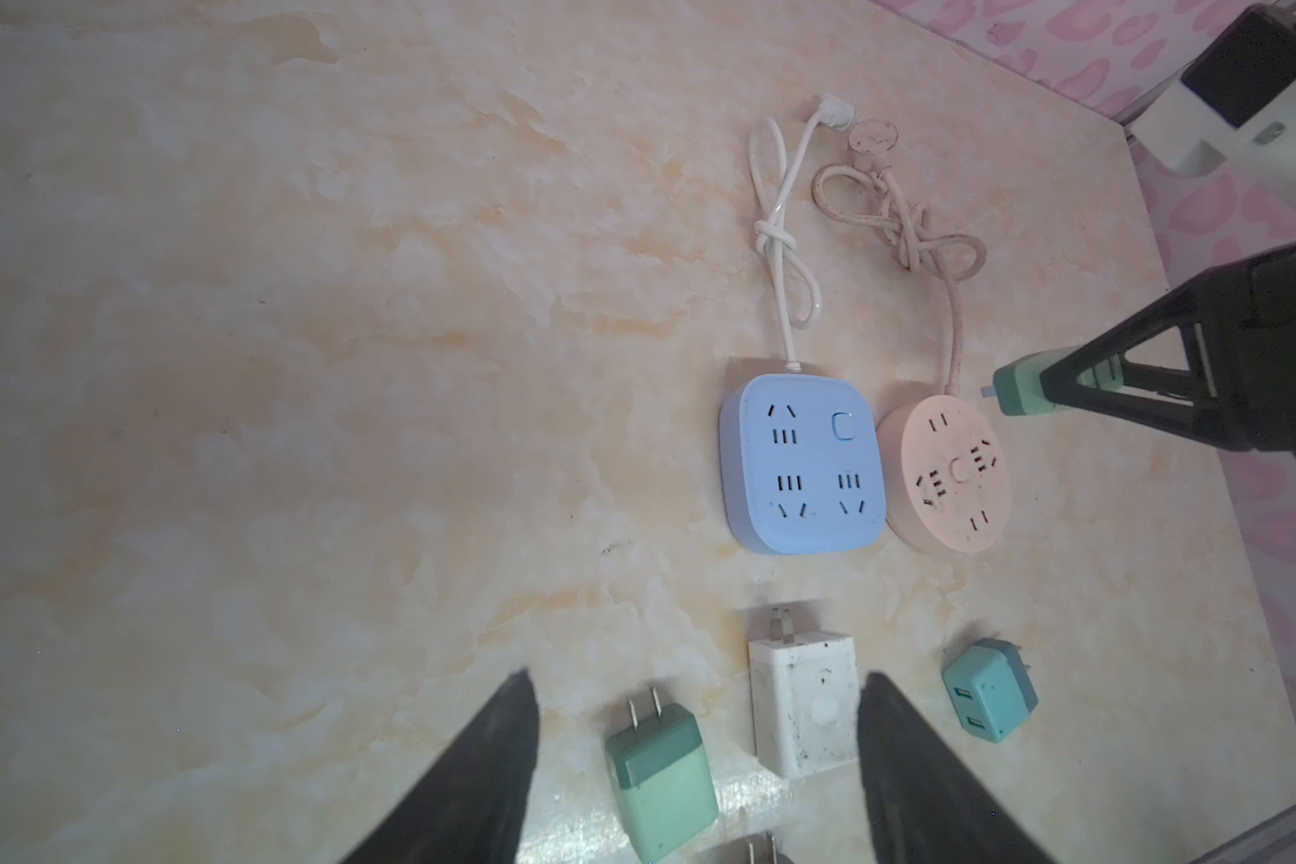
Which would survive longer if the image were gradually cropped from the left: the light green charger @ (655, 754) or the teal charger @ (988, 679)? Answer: the teal charger
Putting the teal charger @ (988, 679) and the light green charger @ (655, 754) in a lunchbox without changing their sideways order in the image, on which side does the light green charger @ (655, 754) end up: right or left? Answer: left
